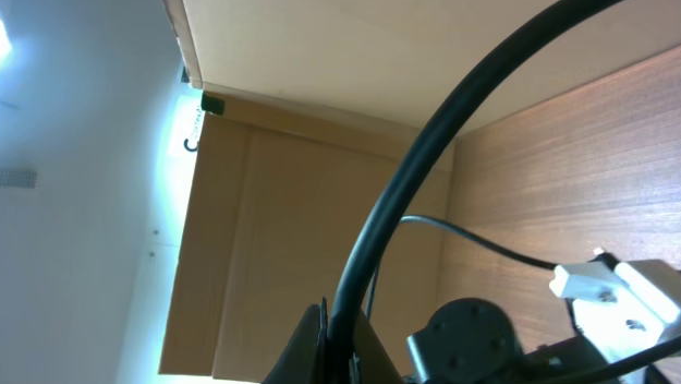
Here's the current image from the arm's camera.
Looking at this photo, what's the depth of the surface at [111, 188]?

approximately 211.0 centimeters

which of the surface at [494, 97] and the surface at [574, 312] does the camera see from farther away

the surface at [494, 97]

What depth would a depth sensor at the camera report for the surface at [537, 318]?

approximately 68.9 centimeters

For this image, is the camera closer to the surface at [9, 95] or not, when compared with the surface at [263, 200]? (yes/no)

no

Estimate depth: the surface at [14, 325].

approximately 196.3 centimeters

Distance, the surface at [574, 312] to the surface at [494, 97]?

approximately 64.8 centimeters

